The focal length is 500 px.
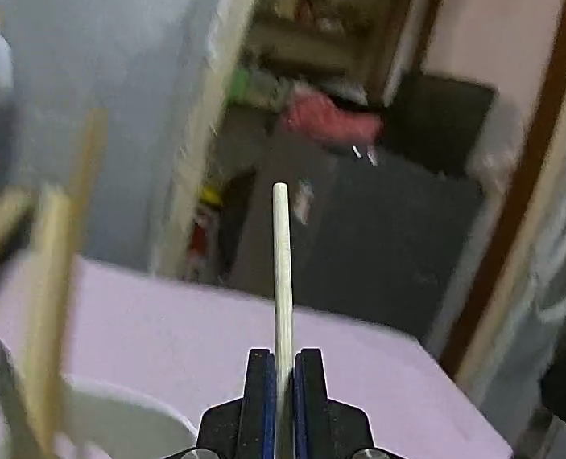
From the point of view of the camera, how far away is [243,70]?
1877 mm

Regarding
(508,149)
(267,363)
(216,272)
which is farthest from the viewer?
(216,272)

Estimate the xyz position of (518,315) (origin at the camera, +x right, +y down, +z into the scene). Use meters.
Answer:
(0.513, 0.185, 0.978)

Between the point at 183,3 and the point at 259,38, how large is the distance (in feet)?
4.478

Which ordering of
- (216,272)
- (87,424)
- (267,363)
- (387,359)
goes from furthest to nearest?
(216,272) > (387,359) > (87,424) > (267,363)

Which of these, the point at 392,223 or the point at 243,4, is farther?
the point at 392,223

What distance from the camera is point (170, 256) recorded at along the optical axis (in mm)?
773

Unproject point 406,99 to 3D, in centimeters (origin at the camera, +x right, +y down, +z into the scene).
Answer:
(42.4, -44.9, 162.8)

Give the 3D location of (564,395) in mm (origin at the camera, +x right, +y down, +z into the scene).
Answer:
(89, 52, 131)

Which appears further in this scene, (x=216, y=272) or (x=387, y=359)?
(x=216, y=272)

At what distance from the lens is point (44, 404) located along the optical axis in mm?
156

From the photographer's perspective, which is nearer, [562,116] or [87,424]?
[87,424]

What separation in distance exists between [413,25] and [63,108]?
1670 mm

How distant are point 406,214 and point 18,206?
95.8cm

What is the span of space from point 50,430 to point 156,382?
216 millimetres

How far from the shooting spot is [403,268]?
4.366ft

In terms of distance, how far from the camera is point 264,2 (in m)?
1.861

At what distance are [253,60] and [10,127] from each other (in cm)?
143.9

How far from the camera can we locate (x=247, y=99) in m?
1.932

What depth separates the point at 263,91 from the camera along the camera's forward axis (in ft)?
6.394

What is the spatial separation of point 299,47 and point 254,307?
5.511 ft

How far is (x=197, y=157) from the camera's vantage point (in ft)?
2.407

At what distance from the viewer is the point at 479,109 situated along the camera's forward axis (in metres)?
1.284
